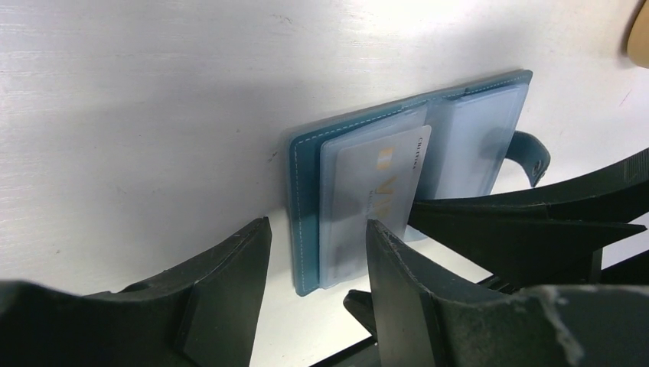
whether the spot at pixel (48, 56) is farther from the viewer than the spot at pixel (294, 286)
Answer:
no
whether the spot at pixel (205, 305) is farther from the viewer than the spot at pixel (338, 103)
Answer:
no
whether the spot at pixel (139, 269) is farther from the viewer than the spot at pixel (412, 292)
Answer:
yes
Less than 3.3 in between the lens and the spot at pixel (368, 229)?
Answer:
no
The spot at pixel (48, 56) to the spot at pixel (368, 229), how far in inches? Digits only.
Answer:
4.6
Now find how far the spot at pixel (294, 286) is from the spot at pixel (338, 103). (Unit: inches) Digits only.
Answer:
4.3
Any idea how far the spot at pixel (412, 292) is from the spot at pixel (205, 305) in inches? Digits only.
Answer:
1.8
